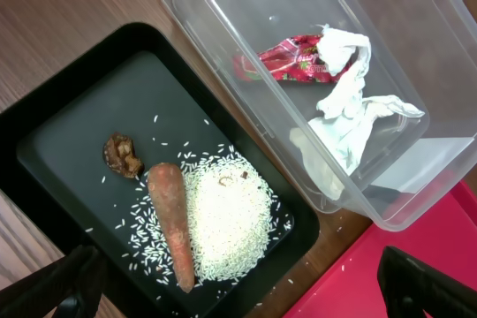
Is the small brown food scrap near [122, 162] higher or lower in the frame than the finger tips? Higher.
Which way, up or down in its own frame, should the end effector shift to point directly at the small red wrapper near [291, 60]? Up.
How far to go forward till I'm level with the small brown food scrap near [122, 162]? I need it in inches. 6.4 inches.
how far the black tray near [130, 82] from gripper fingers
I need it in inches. 9.8 inches.
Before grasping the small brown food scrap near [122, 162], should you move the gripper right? Nope.
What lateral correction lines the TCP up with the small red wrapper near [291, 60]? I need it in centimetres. 5.3 centimetres right.
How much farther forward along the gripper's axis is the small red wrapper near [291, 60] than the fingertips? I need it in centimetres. 25.2 centimetres.
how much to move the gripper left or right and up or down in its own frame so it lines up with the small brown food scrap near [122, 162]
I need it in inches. 4.3 inches left, 1.7 inches down.
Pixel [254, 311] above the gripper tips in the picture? Nope.
